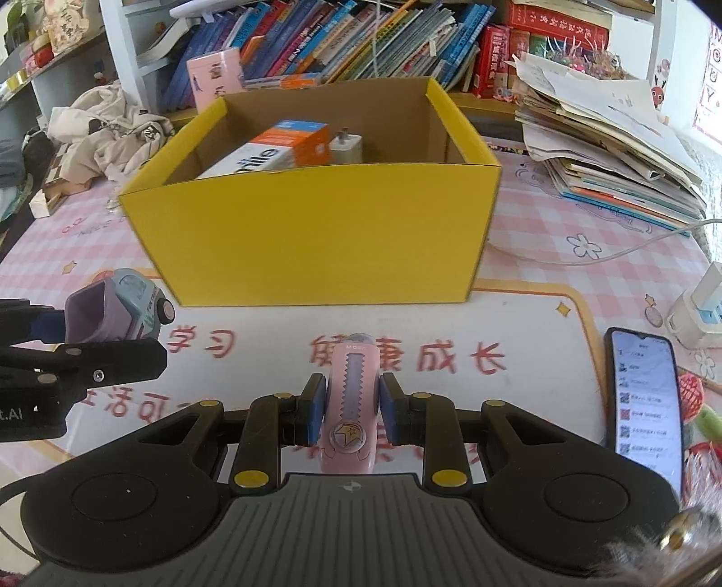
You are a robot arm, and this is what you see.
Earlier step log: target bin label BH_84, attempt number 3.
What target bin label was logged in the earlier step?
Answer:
The target bin label was BH_84.
What's the depth to the point at pixel (118, 312) (cm)?
Answer:
Around 12.4 centimetres.
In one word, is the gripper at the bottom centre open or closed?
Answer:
Closed
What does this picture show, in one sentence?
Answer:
A black robot gripper holds a slim pink object over a desk with a yellow box, a phone, stacked papers and a row of books.
Is the yellow box at pixel (316, 239) nearer to the camera than the white plug at pixel (345, 147), or the other way round?
Answer:
The yellow box.
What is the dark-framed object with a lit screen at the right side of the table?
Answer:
A smartphone
i need the depth for pixel (402, 47)
Use cm.
Answer:
Around 45.1 centimetres.
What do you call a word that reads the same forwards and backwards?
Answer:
A palindrome
